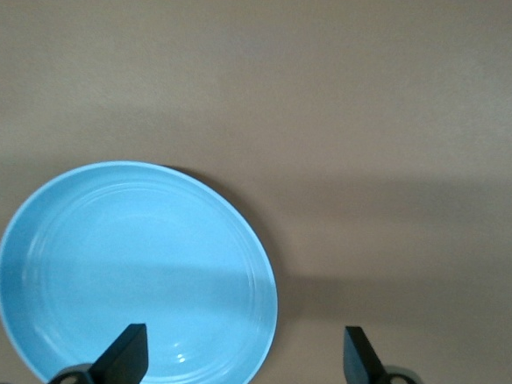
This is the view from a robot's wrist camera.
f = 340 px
From fingertips to the blue plate at [120, 244], what's the distance? Answer in a sentence. -> I estimate 5.4 inches.
